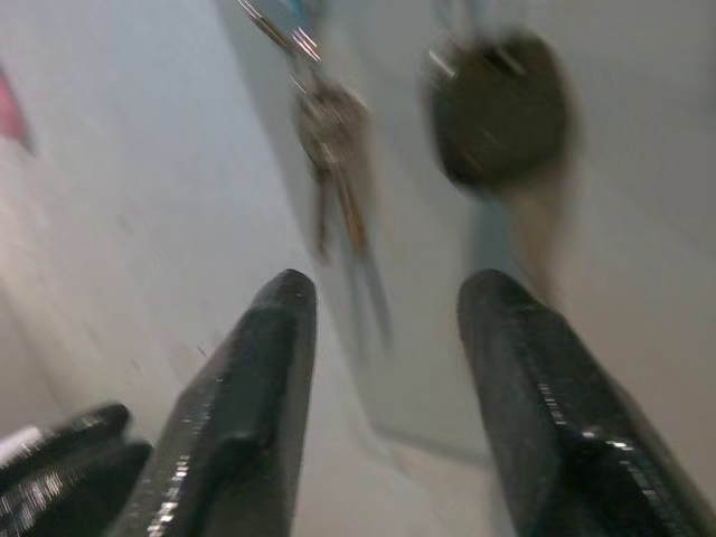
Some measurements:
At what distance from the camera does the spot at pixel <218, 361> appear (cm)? 7.0
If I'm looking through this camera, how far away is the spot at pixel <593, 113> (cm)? 9.7
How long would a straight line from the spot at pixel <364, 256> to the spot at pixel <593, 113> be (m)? 0.093
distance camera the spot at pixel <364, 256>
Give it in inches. 6.7
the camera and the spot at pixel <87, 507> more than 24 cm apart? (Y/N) N
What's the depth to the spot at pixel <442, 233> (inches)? 5.4
